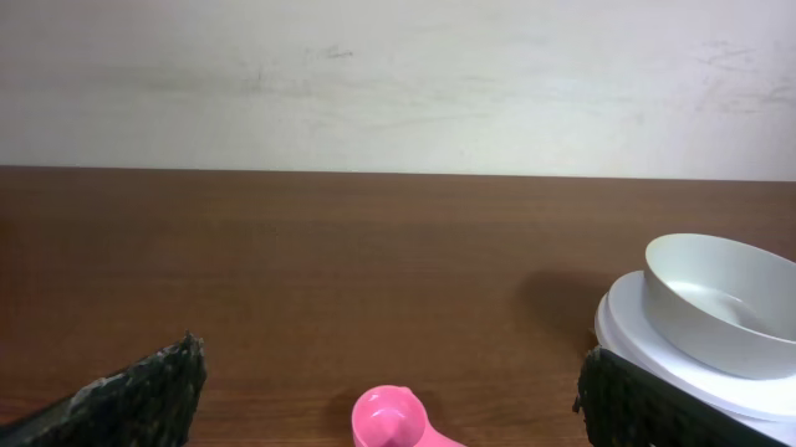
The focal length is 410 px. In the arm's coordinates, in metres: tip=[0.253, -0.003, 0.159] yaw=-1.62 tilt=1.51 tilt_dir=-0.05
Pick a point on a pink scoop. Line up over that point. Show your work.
Pink scoop: pixel (391, 424)
Spot straight below the gripper: below the picture
Offset right in the picture ≈ 0.000 m
Offset up in the picture ≈ 0.097 m
Picture right, in the arm's axes = (cos(yaw), sin(yaw)) = (cos(-1.62), sin(-1.62)) = (-0.049, -0.999)
Picture up, in the arm's axes = (-sin(yaw), cos(yaw)) = (0.999, -0.049)
Move = offset right · picture right + offset up · picture up = 0.000 · (-0.049, -0.999) + 0.097 · (0.999, -0.049) = (0.097, -0.005) m
Target = tip + move = (0.253, -0.003) + (0.097, -0.005) = (0.350, -0.008) m
Distance to move = √(0.097² + (-0.005)²) = 0.097 m
Already lined up (within 0.02 m)? 0.097 ≥ 0.02, so no
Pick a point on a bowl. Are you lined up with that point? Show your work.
Bowl: pixel (719, 291)
Spot straight below the gripper: below the picture
Offset right in the picture ≈ 0.269 m
Offset up in the picture ≈ 0.196 m
Picture right, in the arm's axes = (cos(yaw), sin(yaw)) = (cos(-1.62), sin(-1.62)) = (-0.049, -0.999)
Picture up, in the arm's axes = (-sin(yaw), cos(yaw)) = (0.999, -0.049)
Move = offset right · picture right + offset up · picture up = 0.269 · (-0.049, -0.999) + 0.196 · (0.999, -0.049) = (0.183, -0.278) m
Target = tip + move = (0.253, -0.003) + (0.183, -0.278) = (0.436, -0.281) m
Distance to move = √(0.183² + (-0.278)²) = 0.333 m
Lined up (within 0.02 m)? 0.333 ≥ 0.02, so no
